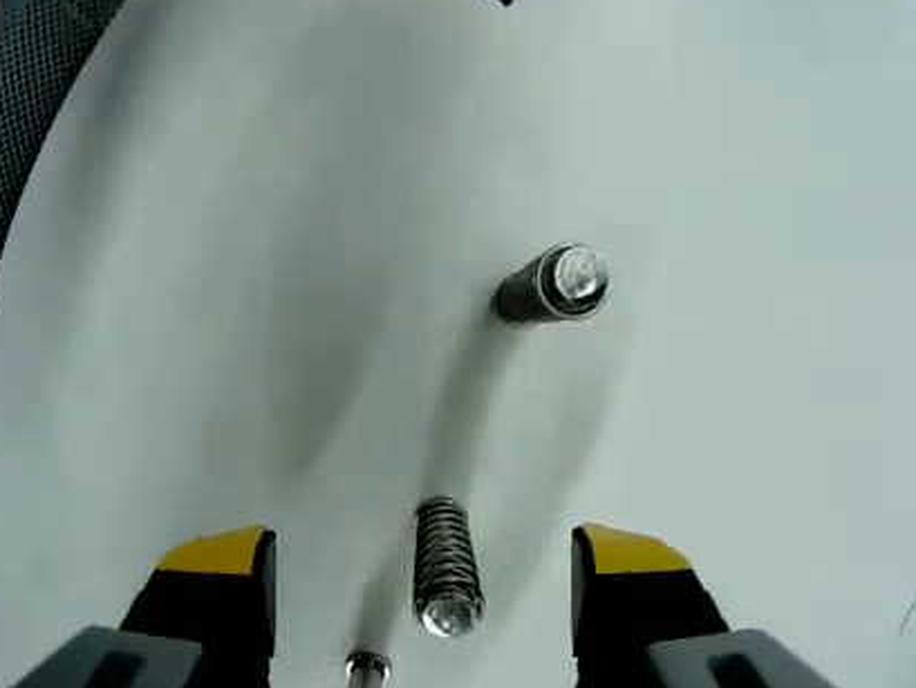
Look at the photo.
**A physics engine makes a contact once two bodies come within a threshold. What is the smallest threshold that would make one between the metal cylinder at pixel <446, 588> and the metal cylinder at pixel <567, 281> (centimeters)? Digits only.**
6

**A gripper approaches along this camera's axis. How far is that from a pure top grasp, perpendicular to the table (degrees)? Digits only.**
4

